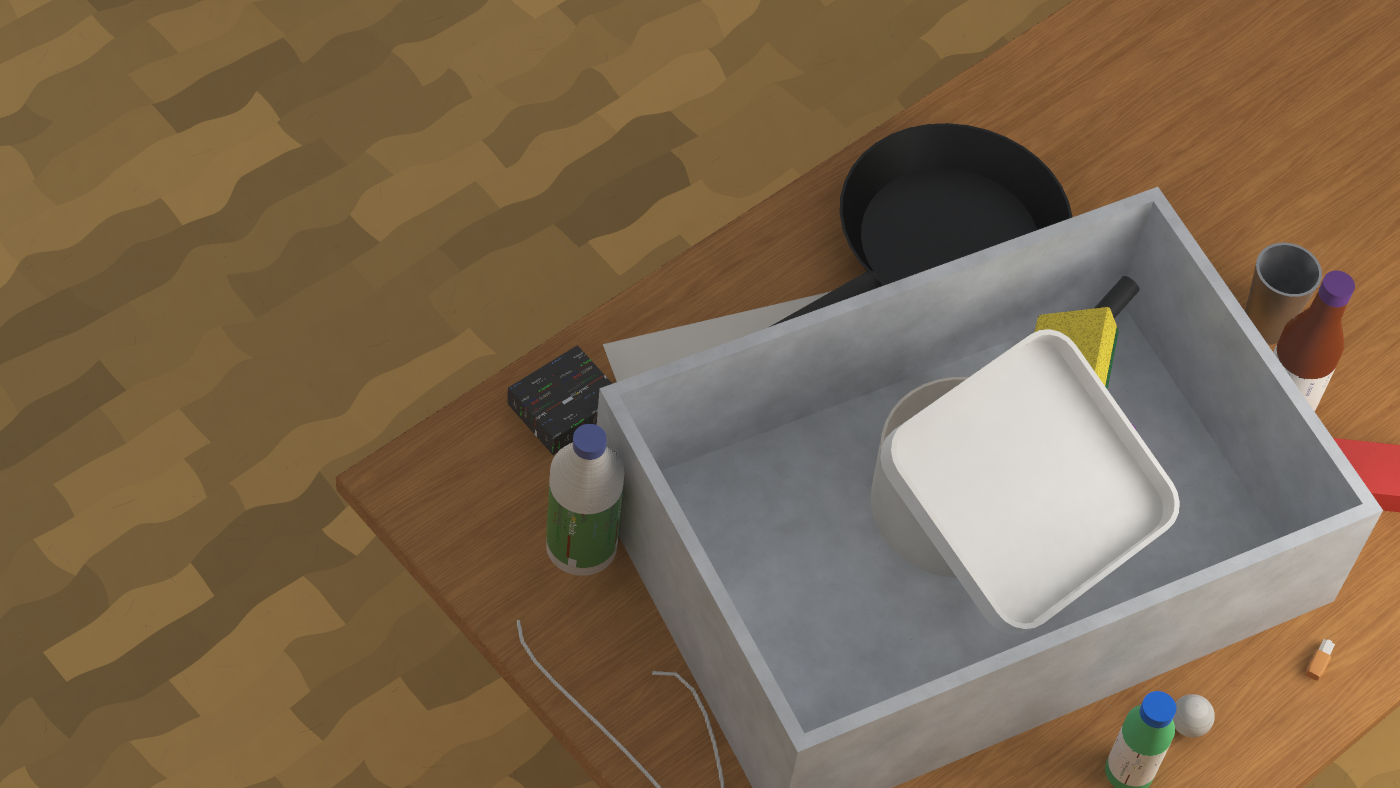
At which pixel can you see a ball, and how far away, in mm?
(1193, 716), 2574 mm

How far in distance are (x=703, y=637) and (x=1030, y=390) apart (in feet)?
1.25

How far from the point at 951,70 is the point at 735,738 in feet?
5.02

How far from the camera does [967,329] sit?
9.089 ft

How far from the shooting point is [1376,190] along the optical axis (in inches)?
117.23

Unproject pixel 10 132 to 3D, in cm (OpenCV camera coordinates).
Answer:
(-89.7, -34.0, 365.7)

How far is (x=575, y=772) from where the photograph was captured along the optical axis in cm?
321.7

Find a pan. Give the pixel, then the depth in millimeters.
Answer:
(939, 202), 2920 millimeters

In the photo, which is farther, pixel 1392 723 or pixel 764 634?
pixel 1392 723

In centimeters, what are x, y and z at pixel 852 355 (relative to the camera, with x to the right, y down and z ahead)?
(14.7, -3.7, 270.5)

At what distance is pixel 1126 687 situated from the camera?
2624mm

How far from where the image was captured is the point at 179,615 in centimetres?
329.0

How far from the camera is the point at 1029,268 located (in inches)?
107.34

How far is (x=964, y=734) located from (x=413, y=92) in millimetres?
1537

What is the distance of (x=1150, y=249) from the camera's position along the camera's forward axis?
2770 millimetres

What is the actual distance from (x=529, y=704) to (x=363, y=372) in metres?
0.99

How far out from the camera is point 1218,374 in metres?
2.73

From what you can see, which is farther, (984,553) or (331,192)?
(331,192)

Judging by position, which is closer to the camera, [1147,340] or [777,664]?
[777,664]
